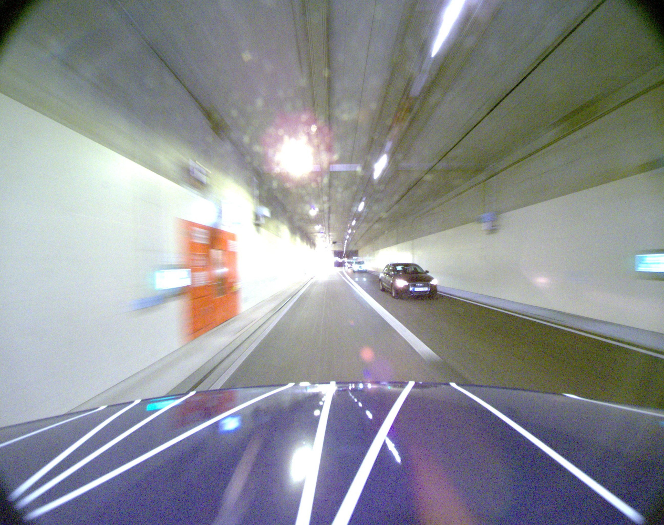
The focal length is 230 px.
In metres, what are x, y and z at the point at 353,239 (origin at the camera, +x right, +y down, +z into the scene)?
(3.14, -4.05, 36.23)

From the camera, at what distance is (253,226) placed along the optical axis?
8.44 meters

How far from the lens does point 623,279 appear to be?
4770 mm

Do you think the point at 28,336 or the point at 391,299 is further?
the point at 391,299

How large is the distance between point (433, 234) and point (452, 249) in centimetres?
230

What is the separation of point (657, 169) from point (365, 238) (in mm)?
31117

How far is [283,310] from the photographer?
844 centimetres

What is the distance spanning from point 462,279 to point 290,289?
31.9 feet

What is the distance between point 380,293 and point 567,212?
287 inches

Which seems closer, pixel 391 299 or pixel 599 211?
pixel 599 211

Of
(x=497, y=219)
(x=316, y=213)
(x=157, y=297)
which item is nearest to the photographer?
(x=157, y=297)

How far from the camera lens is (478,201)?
31.0 ft

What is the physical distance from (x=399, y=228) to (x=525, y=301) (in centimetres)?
1446

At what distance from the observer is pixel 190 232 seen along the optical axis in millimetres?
4748

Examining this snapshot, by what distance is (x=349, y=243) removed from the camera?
149ft

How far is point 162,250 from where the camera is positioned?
12.9ft

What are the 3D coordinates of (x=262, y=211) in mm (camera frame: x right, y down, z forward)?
(-2972, -2256, 9762)

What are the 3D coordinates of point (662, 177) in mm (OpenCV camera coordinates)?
(5862, -1551, 4156)

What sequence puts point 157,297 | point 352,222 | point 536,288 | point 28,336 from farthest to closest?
point 352,222, point 536,288, point 157,297, point 28,336

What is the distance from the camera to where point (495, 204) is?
27.8ft

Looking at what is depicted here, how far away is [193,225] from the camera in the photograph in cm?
485

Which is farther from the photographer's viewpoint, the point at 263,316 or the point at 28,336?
the point at 263,316

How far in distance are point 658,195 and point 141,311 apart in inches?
351
